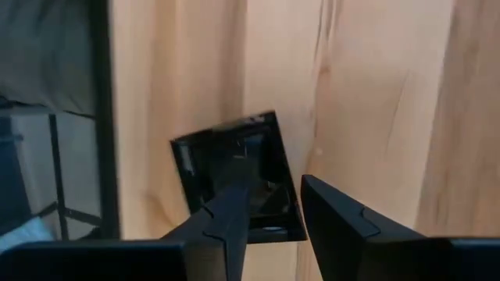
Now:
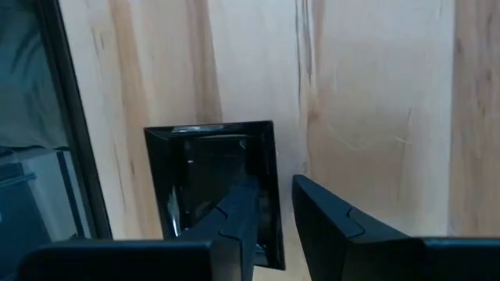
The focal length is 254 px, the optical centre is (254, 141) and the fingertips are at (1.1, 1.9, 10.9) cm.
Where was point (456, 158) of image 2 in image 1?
[439, 119]
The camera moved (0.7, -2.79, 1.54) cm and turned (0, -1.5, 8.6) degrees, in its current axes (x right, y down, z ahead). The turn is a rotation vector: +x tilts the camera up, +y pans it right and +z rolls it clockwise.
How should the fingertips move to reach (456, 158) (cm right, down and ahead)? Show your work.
Match in image 1: (439, 119)
Lens distortion: small
Corrected for the turn = (439, 119) rotated by (0, 1.5, -8.6) degrees = (444, 90)
Shift in y = 90 − 158 = -68 px
Pixels from centre = 90 − 141 = -51 px
Depth = (focal length × move down − pixels from centre × move ahead) / shift = (254 × (-2.79) − (-51) × 1.54) / (-68) = (-708.66 − (-78.54)) / (-68) = -630.12 / (-68) = 9.3 cm
Right of the camera = (x − centre x) × depth / focal length = (456 − 254) × 9.3 / 254 = 7.4 cm
Down from the camera = (y − centre y) × depth / focal length = (158 − 141) × 9.3 / 254 = 0.6 cm
Offset = (right, down, depth) − fingertips = (7.4, 0.6, 9.3) − (1.1, 1.9, 10.9) = (6.3, -1.3, -1.6) cm
Between the fingers? no
